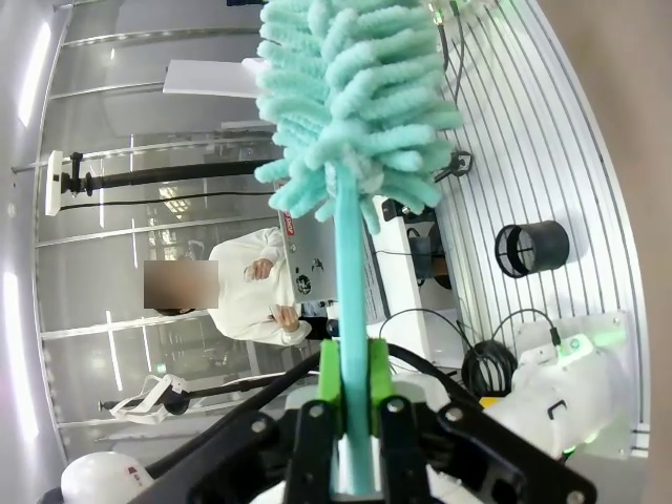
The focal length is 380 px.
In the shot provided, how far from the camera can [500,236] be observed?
21.24 inches

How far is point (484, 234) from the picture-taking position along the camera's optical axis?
2.302 ft

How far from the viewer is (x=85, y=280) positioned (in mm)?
2065

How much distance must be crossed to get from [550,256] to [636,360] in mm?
208

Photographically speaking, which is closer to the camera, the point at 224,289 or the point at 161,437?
the point at 224,289

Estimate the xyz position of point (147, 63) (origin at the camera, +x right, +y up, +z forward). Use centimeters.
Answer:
(-149.6, 155.4, 245.7)

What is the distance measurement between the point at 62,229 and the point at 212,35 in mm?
1971

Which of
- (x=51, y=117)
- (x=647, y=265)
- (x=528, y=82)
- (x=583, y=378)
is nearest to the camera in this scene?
(x=647, y=265)

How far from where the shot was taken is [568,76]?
0.46 m

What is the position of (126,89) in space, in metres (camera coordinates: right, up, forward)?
(-1.602, 1.297, 2.377)

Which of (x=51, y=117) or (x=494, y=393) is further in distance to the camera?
(x=51, y=117)

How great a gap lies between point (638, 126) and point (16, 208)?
292.6cm

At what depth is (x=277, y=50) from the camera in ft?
0.47

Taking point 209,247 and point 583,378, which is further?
point 209,247

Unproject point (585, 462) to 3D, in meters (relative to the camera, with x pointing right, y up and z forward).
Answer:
(0.417, -0.339, 0.468)

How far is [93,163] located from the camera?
7.292ft

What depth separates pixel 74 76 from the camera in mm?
2194

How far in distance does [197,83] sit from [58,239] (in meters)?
2.08

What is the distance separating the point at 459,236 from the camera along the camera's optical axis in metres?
0.77

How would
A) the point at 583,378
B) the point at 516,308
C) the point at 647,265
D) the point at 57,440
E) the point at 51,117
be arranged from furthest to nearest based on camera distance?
the point at 51,117
the point at 57,440
the point at 516,308
the point at 583,378
the point at 647,265

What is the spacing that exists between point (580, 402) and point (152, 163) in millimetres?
2721

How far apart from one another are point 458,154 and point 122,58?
2927mm

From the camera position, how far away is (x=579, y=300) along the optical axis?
501mm
